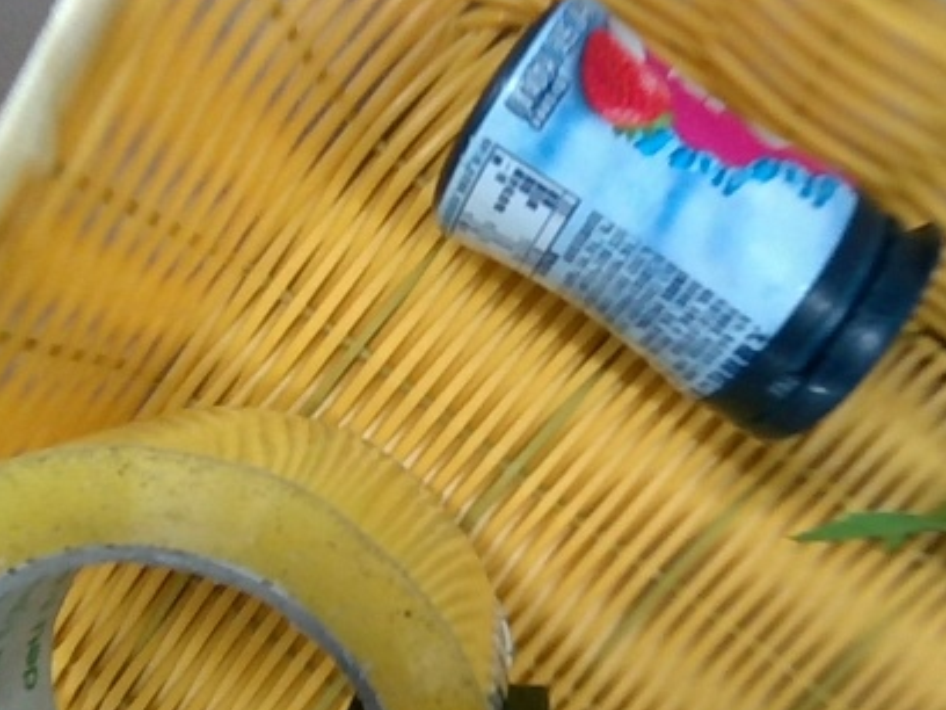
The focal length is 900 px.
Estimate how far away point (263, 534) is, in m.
0.12
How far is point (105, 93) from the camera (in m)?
0.15
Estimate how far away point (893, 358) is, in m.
0.19
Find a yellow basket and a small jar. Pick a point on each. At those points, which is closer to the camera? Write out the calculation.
Yellow basket: at (188, 223), depth ≈ 17.8 cm
Small jar: at (719, 247), depth ≈ 14.5 cm
Depths: 14.5 < 17.8
Answer: small jar
